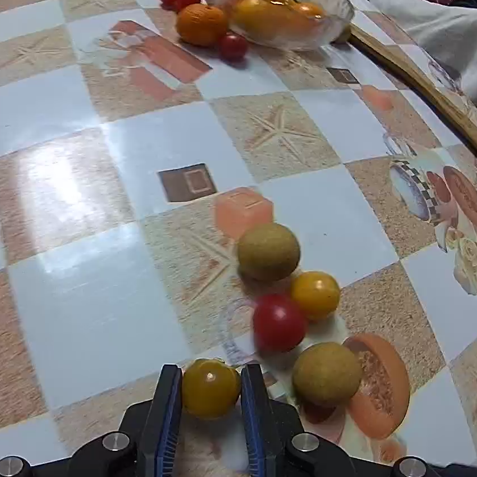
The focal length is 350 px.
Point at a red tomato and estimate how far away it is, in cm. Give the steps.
Location: (280, 323)
Edge pixels: (277, 294), (282, 353)
Apparent size = sqrt((282 - 277)**2 + (353 - 294)**2) = 59 px
True size ~ 2.4 cm
Depth = focal length * true size / apparent size = 350 * 2.4 / 59 = 14.2 cm
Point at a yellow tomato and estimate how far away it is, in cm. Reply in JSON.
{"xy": [209, 389], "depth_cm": 11.5}
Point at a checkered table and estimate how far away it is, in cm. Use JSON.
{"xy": [71, 168], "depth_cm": 16.0}
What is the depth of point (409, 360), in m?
0.159
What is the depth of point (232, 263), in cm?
15.8
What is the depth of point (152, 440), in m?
0.081
